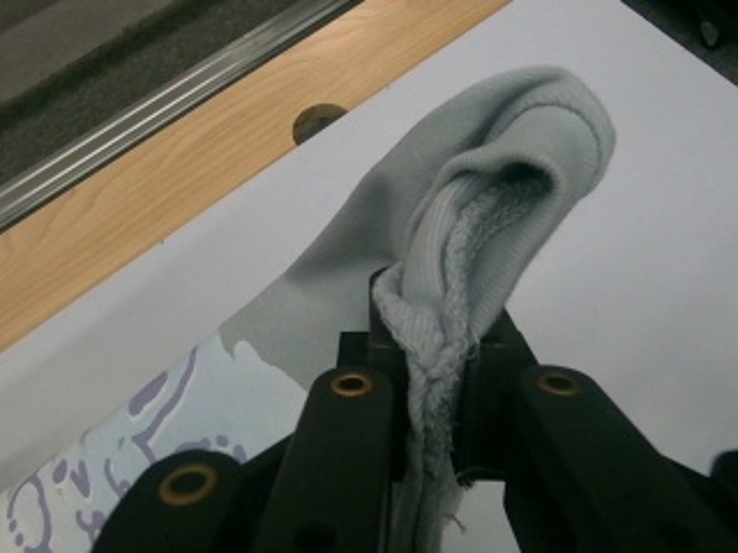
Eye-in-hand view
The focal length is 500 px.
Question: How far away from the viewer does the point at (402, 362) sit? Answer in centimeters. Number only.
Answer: 8.3

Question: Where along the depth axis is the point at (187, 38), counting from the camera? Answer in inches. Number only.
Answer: 49.3

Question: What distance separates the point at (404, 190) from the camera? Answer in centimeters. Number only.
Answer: 12.1

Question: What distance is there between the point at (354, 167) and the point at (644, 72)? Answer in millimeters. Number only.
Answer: 235

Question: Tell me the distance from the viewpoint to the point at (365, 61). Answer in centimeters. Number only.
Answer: 41.9

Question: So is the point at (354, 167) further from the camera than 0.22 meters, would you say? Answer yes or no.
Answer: Yes.

